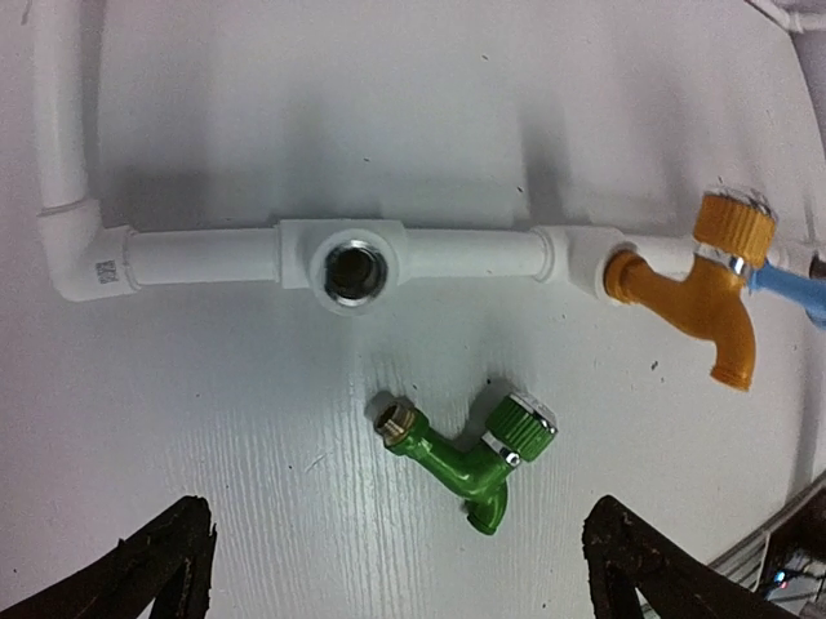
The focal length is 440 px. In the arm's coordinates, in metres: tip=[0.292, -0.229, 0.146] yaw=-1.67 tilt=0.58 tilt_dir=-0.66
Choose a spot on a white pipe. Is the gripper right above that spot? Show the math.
White pipe: at (199, 257)
Going straight down, the gripper lands at: (317, 409)
Error right in the image ≈ -0.060 m
Error up in the image ≈ 0.077 m
Image right, in the arm's axes = (cos(yaw), sin(yaw)) = (cos(-1.67), sin(-1.67)) = (-0.099, -0.995)
Image up, in the arm's axes = (-sin(yaw), cos(yaw)) = (0.995, -0.099)
Move = error right * image right + error up * image up = -0.060 * (-0.099, -0.995) + 0.077 * (0.995, -0.099) = (0.083, 0.052) m
Target = tip + move = (0.292, -0.229) + (0.083, 0.052) = (0.375, -0.177) m
Length of the move = sqrt(0.083^2 + 0.052^2) = 0.098 m
Lined up (within 0.02 m)? 0.098 >= 0.02, so no
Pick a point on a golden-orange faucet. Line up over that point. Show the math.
Golden-orange faucet: at (701, 303)
Going straight down, the gripper lands at: (317, 409)
Error right in the image ≈ 0.148 m
Error up in the image ≈ 0.053 m
Image right, in the arm's axes = (cos(yaw), sin(yaw)) = (cos(-1.67), sin(-1.67)) = (-0.099, -0.995)
Image up, in the arm's axes = (-sin(yaw), cos(yaw)) = (0.995, -0.099)
Move = error right * image right + error up * image up = 0.148 * (-0.099, -0.995) + 0.053 * (0.995, -0.099) = (0.038, -0.153) m
Target = tip + move = (0.292, -0.229) + (0.038, -0.153) = (0.330, -0.382) m
Length of the move = sqrt(0.038^2 + (-0.153)^2) = 0.158 m
Lined up to begin with (within 0.02 m)? 0.158 >= 0.02, so no
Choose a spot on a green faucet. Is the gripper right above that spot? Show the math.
Green faucet: at (520, 431)
Going straight down, the gripper lands at: (317, 409)
Error right in the image ≈ 0.105 m
Error up in the image ≈ -0.015 m
Image right, in the arm's axes = (cos(yaw), sin(yaw)) = (cos(-1.67), sin(-1.67)) = (-0.099, -0.995)
Image up, in the arm's axes = (-sin(yaw), cos(yaw)) = (0.995, -0.099)
Move = error right * image right + error up * image up = 0.105 * (-0.099, -0.995) + (-0.015) * (0.995, -0.099) = (-0.025, -0.103) m
Target = tip + move = (0.292, -0.229) + (-0.025, -0.103) = (0.267, -0.332) m
Length of the move = sqrt((-0.025)^2 + (-0.103)^2) = 0.106 m
Lined up (within 0.02 m)? 0.106 >= 0.02, so no
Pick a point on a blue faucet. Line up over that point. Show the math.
Blue faucet: at (762, 280)
Going straight down, the gripper lands at: (317, 409)
Error right in the image ≈ 0.296 m
Error up in the image ≈ 0.072 m
Image right, in the arm's axes = (cos(yaw), sin(yaw)) = (cos(-1.67), sin(-1.67)) = (-0.099, -0.995)
Image up, in the arm's axes = (-sin(yaw), cos(yaw)) = (0.995, -0.099)
Move = error right * image right + error up * image up = 0.296 * (-0.099, -0.995) + 0.072 * (0.995, -0.099) = (0.042, -0.302) m
Target = tip + move = (0.292, -0.229) + (0.042, -0.302) = (0.334, -0.531) m
Length of the move = sqrt(0.042^2 + (-0.302)^2) = 0.305 m
Lined up to begin with (within 0.02 m)? 0.305 >= 0.02, so no
